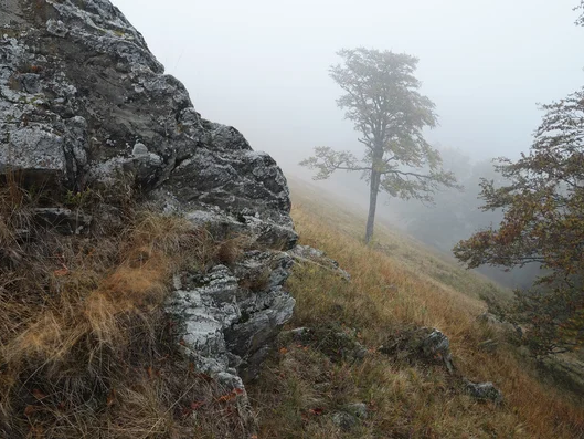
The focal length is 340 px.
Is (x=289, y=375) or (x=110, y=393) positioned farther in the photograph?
(x=289, y=375)

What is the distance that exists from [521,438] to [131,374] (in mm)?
5392

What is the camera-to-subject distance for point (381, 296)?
7059 millimetres

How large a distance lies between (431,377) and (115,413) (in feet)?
14.8

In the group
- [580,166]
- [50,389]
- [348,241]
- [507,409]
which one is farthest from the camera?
[348,241]

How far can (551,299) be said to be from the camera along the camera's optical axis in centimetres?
842

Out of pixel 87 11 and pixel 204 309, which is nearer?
pixel 204 309

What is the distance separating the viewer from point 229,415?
8.93 ft

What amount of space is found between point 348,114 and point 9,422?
23126mm

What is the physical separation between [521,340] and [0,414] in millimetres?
9921

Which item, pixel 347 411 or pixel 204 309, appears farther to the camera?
pixel 347 411

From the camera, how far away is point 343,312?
5851 millimetres

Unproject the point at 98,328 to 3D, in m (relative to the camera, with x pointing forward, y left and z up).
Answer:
(2.52, 1.40, -0.79)

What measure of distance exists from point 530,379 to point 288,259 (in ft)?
22.1

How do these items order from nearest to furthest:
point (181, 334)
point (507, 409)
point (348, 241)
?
point (181, 334) → point (507, 409) → point (348, 241)

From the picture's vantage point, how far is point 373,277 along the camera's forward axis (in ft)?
27.1

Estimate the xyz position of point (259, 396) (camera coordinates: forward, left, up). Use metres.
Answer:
(3.58, 0.33, -1.84)

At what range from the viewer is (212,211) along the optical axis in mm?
4206

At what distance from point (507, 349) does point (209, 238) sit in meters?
8.46

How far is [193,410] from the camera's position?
262 cm

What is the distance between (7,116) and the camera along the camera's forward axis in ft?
10.3

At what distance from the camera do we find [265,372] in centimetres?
391

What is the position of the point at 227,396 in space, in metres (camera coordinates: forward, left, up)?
(2.79, 0.52, -1.43)
